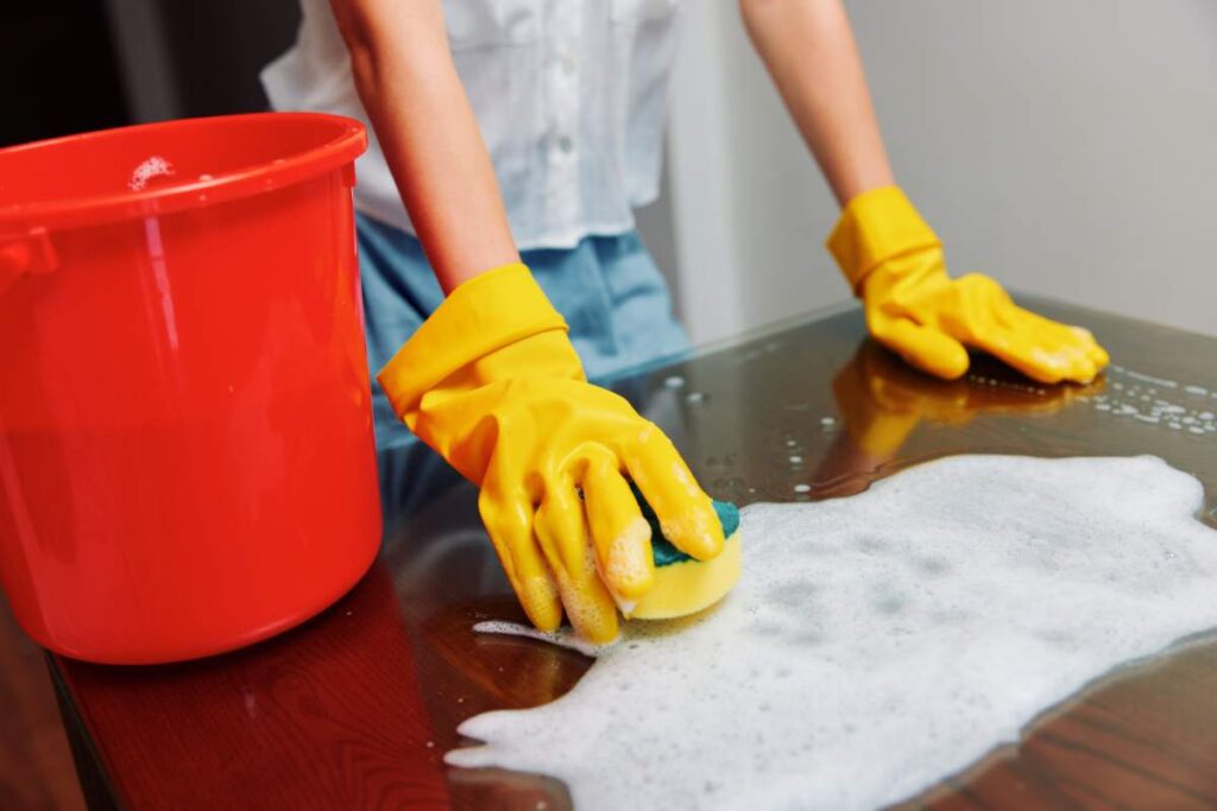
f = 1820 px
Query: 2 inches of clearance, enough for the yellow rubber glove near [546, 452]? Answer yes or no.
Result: no
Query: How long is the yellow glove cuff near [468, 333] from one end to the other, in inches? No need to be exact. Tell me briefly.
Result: Roughly 5 inches.
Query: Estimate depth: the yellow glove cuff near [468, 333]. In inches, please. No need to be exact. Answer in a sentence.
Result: It's about 48 inches away.
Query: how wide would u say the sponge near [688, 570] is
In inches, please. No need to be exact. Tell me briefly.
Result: Close to 3 inches.
